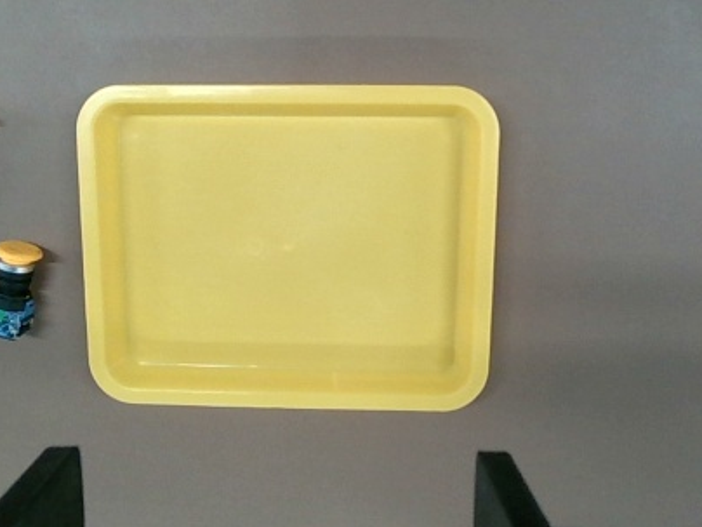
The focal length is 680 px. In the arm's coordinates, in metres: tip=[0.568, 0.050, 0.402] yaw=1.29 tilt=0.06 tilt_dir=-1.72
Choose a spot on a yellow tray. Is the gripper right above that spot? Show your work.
Yellow tray: at (292, 247)
Where the gripper would land: (341, 234)
Error right in the image ≈ -0.042 m
Error up in the image ≈ -0.011 m
Image right, in the arm's axes = (cos(yaw), sin(yaw)) = (cos(1.29), sin(1.29)) = (0.277, 0.961)
Image up, in the arm's axes = (-sin(yaw), cos(yaw)) = (-0.961, 0.277)
Move = error right · image right + error up · image up = -0.042 · (0.277, 0.961) + (-0.011) · (-0.961, 0.277) = (-0.001, -0.043) m
Goal = tip + move = (0.568, 0.050) + (-0.001, -0.043) = (0.567, 0.007) m
Length of the move = √((-0.001)² + (-0.043)²) = 0.043 m
Lined up (within 0.02 m)? 0.043 ≥ 0.02, so no
